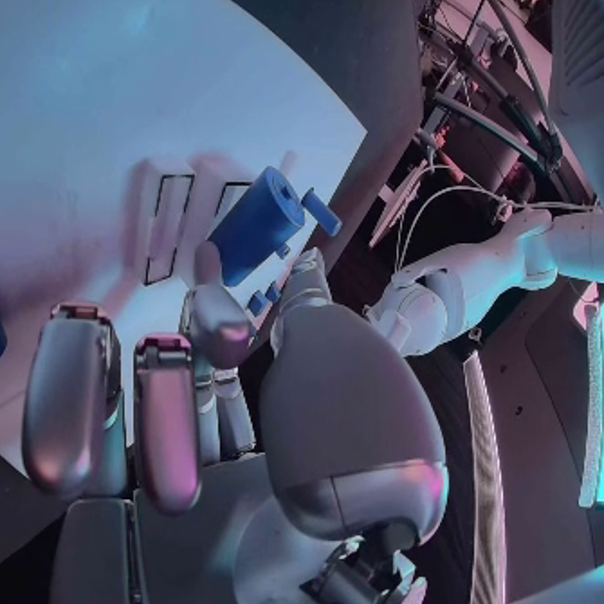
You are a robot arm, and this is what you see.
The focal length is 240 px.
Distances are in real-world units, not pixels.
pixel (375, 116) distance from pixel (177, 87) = 11 inches
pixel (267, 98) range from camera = 5 inches
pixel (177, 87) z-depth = 3 inches
